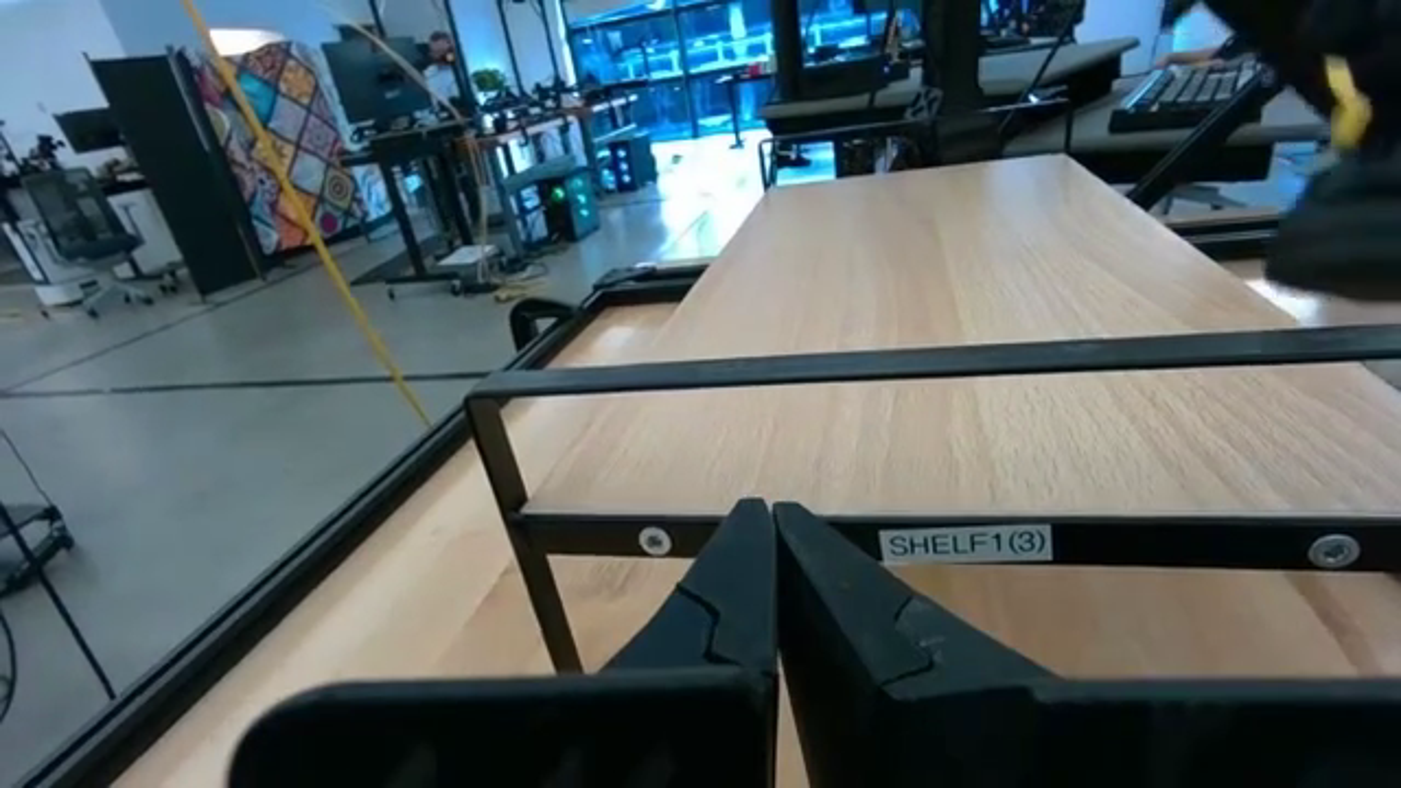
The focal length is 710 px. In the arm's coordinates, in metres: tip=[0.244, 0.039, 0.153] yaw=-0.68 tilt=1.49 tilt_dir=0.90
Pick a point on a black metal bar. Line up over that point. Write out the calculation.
Black metal bar: at (484, 408)
Spot straight below the gripper: (788, 652)
Error right in the image: about -0.060 m
Error up in the image: about 0.052 m
Image right, in the arm's axes = (cos(yaw), sin(yaw)) = (cos(-0.68), sin(-0.68)) = (0.778, -0.629)
Image up, in the arm's axes = (-sin(yaw), cos(yaw)) = (0.629, 0.778)
Move = error right * image right + error up * image up = -0.060 * (0.778, -0.629) + 0.052 * (0.629, 0.778) = (-0.014, 0.078) m
Target = tip + move = (0.244, 0.039) + (-0.014, 0.078) = (0.230, 0.117) m
Distance to move = sqrt((-0.014)^2 + 0.078^2) = 0.079 m
Already lined up (within 0.02 m)? 0.079 >= 0.02, so no
